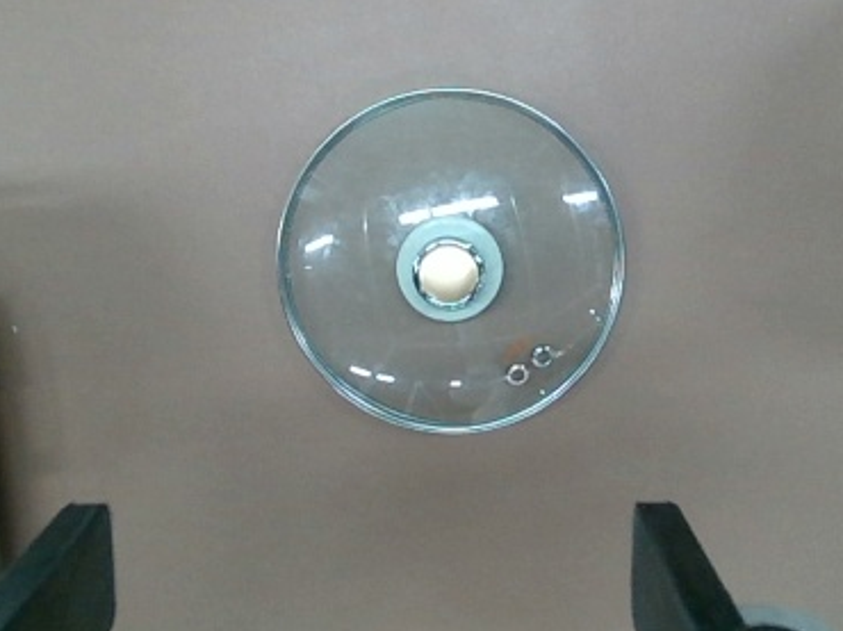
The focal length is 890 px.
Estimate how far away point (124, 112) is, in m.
0.627
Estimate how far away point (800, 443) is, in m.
0.608
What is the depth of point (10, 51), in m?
0.630
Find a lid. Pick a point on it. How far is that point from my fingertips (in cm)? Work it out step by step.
Where the fingertips would meet: pixel (375, 523), depth ≈ 16.4 cm
Lid: pixel (452, 253), depth ≈ 55.6 cm
Forward = object depth - fingertip depth = 55.6 - 16.4 = 39.2 cm
Right of the fingertips ≈ 2.4 cm
Down from the fingertips ≈ -2.2 cm
Total distance = √(forward² + right² + down²) = √(39.2² + 2.4² + (-2.2)²) = 39.3 cm
